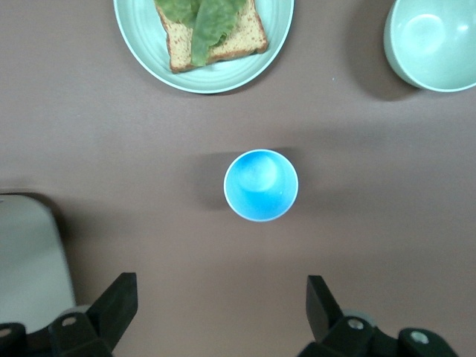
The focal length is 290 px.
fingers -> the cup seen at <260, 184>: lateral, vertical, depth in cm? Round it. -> right 4cm, up 4cm and forward 22cm
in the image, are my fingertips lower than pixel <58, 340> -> no
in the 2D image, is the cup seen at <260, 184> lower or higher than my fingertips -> higher
